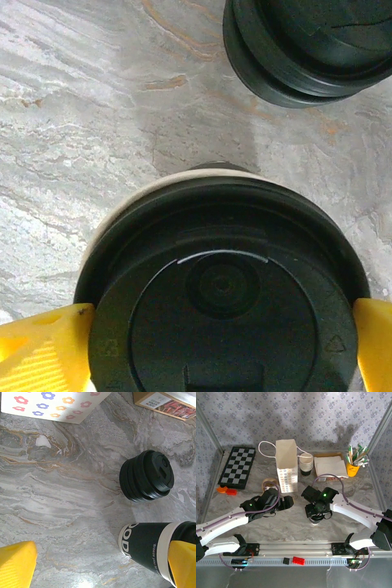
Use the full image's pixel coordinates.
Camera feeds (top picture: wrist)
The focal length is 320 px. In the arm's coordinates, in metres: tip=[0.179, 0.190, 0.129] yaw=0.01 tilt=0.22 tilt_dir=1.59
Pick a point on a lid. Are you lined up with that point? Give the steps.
Lid: pixel (220, 310)
Where the gripper would land: (225, 316)
Error right in the image: about -0.001 m
Error up in the image: about 0.008 m
Image right, in the arm's axes = (cos(yaw), sin(yaw)) = (cos(0.01), sin(0.01)) = (1.000, 0.010)
Image up, in the arm's axes = (-sin(yaw), cos(yaw)) = (-0.010, 1.000)
Move = error right * image right + error up * image up = -0.001 * (1.000, 0.010) + 0.008 * (-0.010, 1.000) = (-0.001, 0.008) m
Goal = tip + move = (0.179, 0.190) + (-0.001, 0.008) = (0.178, 0.198) m
Length of the move = sqrt((-0.001)^2 + 0.008^2) = 0.008 m
Lined up (within 0.02 m)? 0.008 < 0.02, so yes
